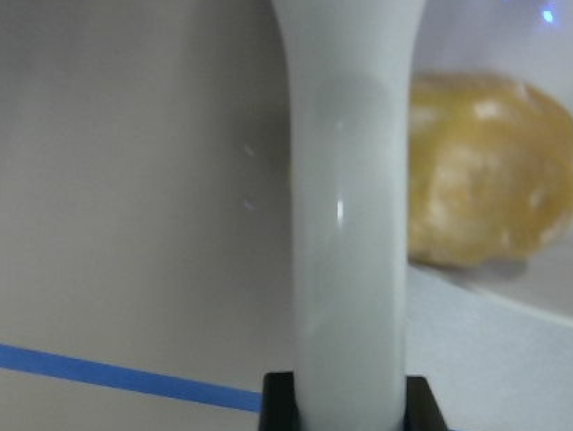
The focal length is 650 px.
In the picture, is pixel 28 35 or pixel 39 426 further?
pixel 39 426

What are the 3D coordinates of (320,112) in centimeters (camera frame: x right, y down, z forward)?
(0.7, -2.0, 12.6)

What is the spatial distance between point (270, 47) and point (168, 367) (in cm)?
13.0

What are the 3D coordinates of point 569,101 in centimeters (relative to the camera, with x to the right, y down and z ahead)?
(11.2, -4.5, 25.8)

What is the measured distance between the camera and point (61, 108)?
21.0 cm

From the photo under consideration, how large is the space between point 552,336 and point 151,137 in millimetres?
212

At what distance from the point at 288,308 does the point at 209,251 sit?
4.3 centimetres

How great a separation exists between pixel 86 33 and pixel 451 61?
12.6cm

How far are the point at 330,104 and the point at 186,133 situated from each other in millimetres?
107

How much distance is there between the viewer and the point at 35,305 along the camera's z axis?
0.234 metres

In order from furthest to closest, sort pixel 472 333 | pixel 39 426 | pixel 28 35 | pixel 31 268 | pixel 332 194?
1. pixel 472 333
2. pixel 39 426
3. pixel 31 268
4. pixel 28 35
5. pixel 332 194

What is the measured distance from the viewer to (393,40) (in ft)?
0.412

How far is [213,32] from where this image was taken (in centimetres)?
21.3

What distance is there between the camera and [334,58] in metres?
0.124

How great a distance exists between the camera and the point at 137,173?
225 millimetres

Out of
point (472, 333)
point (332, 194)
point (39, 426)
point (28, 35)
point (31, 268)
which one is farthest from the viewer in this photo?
point (472, 333)

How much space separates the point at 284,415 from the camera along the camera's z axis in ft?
0.428

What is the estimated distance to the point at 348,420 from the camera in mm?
132

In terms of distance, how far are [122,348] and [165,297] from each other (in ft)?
0.089

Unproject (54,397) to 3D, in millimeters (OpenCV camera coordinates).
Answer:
(-90, 71, 250)

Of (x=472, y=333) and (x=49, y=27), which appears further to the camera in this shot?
(x=472, y=333)

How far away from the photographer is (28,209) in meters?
0.220

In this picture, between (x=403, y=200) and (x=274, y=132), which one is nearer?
(x=403, y=200)
